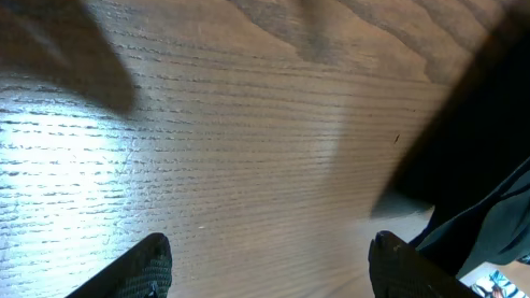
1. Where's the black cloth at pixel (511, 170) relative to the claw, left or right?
Right.
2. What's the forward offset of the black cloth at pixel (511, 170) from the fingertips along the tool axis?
About 8.7 cm.
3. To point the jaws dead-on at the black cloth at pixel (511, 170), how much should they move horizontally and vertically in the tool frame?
Right by 13.0 cm and down by 3.1 cm.
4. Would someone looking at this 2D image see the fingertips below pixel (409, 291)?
No.
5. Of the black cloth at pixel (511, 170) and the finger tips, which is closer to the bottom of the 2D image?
The finger tips.
